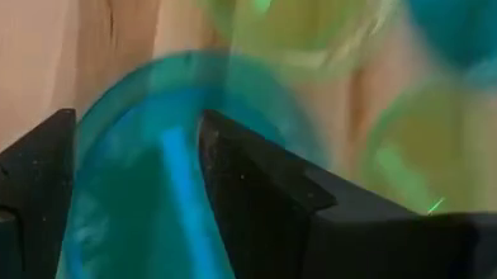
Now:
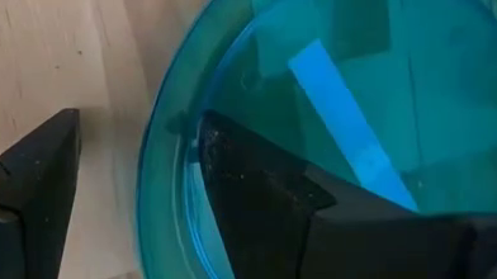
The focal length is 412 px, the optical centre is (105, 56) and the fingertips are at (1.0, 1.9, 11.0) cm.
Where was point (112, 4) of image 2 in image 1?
[69, 62]
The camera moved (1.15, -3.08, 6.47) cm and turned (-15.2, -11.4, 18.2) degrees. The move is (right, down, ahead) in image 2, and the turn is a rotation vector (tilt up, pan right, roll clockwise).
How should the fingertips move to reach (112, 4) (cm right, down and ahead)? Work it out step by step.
Same point in image 1: (69, 62)
Lens distortion: small
Without the rotation = (69, 62) rotated by (15.2, 11.4, -18.2) degrees = (137, -50)
Shift in y = -50 - 4 = -54 px
Pixels from centre = -50 - 56 = -106 px
Depth = (focal length * move down - pixels from centre * move ahead) / shift = (412 * (-3.08) - (-106) * 6.47) / (-54) = (-1268.96 - (-685.82)) / (-54) = -583.14 / (-54) = 10.8 cm
Right of the camera = (x - centre x) * depth / focal length = (112 - 105) * 10.8 / 412 = 0.2 cm
Down from the camera = (y - centre y) * depth / focal length = (4 - 56) * 10.8 / 412 = -1.4 cm
Offset = (right, down, depth) - fingertips = (0.2, -1.4, 10.8) - (1.0, 1.9, 11.0) = (-0.8, -3.3, -0.2) cm
Would closing now pinch that exact spot? no
